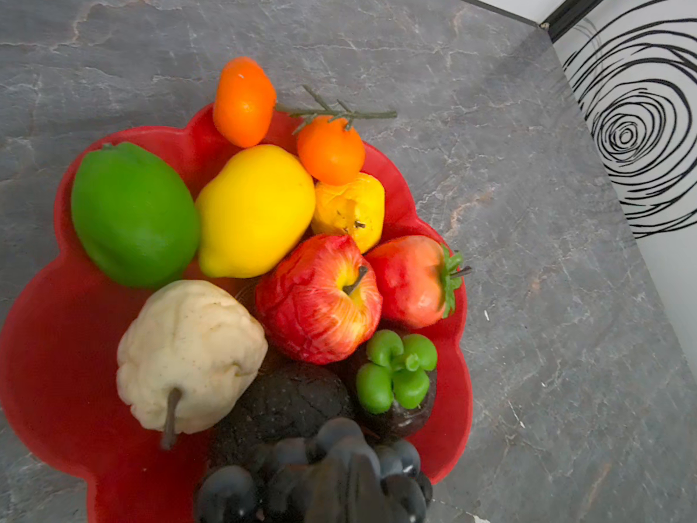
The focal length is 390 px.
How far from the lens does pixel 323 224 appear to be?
25.0cm

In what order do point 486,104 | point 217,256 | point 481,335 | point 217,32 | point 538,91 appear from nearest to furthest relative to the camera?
point 217,256
point 217,32
point 481,335
point 486,104
point 538,91

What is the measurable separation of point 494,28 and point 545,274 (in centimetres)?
33.7

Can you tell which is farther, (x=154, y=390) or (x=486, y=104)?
(x=486, y=104)

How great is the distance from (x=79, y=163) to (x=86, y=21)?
0.141m

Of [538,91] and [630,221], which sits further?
[630,221]

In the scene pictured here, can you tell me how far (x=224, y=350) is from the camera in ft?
0.566

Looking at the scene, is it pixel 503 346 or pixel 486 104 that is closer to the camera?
pixel 503 346

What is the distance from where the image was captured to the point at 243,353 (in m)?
0.183

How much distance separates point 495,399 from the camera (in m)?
0.335

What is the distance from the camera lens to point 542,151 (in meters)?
0.498

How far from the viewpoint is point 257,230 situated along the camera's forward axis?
0.209 metres

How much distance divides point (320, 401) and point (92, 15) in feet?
0.932

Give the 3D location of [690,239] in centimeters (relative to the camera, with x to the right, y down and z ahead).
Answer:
(47.8, -3.0, 54.7)

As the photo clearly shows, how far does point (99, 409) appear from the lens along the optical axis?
17.7cm

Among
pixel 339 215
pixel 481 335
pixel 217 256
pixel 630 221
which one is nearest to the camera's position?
pixel 217 256

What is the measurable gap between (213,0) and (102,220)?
0.238 metres

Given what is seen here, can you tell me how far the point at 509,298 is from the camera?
38.3 cm

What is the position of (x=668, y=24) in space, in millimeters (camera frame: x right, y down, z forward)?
(452, -314, 544)

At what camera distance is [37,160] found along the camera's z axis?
0.732ft

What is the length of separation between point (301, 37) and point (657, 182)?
1.807 ft

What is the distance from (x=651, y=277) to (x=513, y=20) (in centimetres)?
39.5

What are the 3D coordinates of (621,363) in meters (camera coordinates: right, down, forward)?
(0.305, 0.106, 0.440)
